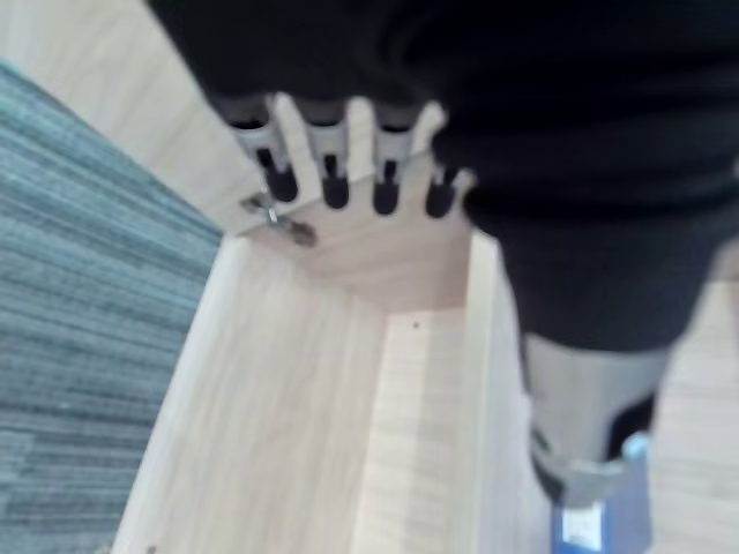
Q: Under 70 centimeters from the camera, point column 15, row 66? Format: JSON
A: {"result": true}
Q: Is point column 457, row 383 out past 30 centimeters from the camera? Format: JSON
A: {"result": true}
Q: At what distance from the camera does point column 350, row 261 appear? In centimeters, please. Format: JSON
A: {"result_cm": 56.2}
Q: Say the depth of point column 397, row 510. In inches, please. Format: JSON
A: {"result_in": 23.3}
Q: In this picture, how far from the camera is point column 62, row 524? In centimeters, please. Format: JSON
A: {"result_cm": 39.8}
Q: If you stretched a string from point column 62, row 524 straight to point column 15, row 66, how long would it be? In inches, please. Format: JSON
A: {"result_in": 21.2}
